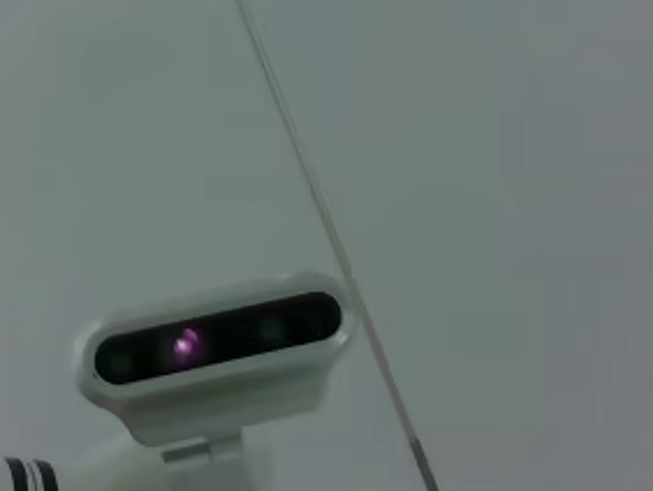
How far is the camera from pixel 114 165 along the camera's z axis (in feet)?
2.610

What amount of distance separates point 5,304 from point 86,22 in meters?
0.169

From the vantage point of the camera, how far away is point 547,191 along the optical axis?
2.631ft

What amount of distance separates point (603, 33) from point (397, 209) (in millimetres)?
150

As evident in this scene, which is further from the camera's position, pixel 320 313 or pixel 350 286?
pixel 350 286

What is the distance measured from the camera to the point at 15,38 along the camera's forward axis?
796 millimetres

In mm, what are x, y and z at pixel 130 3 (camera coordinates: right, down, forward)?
(-112, -139, 797)

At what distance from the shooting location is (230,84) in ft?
2.617

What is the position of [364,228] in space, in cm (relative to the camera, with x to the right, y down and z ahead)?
(2.2, -1.0, 80.0)

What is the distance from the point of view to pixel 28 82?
2.609ft

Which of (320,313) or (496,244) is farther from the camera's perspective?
(496,244)

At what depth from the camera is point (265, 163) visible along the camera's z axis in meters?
0.798

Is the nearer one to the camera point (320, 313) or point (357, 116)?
point (320, 313)

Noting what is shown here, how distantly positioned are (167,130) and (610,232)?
25.6 centimetres

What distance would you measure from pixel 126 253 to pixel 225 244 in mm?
57

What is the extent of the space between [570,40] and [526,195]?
3.55 inches

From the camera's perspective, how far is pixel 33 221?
79.3cm

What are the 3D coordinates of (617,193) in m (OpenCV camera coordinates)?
(0.162, -0.029, 0.802)

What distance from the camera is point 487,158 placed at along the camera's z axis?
801 millimetres

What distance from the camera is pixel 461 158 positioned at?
0.801 m

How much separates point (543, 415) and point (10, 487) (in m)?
0.381
